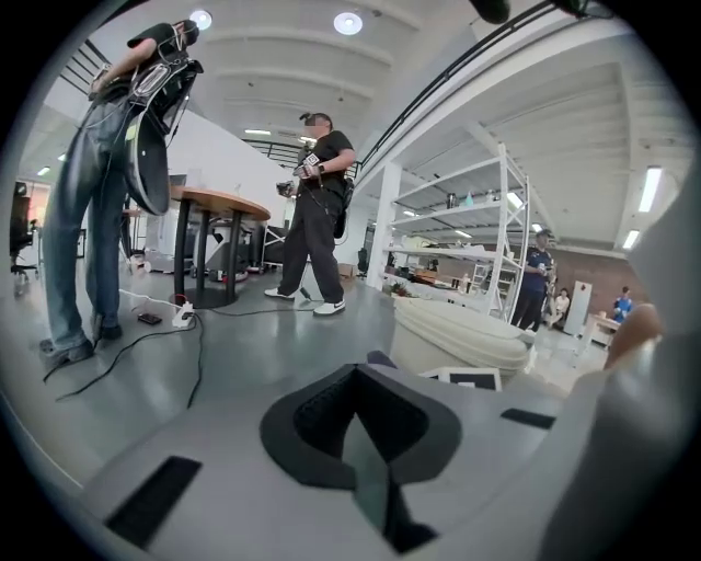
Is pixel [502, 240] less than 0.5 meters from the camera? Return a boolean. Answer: false
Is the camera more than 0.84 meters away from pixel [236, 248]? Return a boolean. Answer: true
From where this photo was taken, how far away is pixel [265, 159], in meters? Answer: approx. 2.760 meters
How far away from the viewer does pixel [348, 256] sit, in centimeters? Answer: approx. 613.3 centimeters
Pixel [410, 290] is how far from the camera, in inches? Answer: approx. 109.3 inches
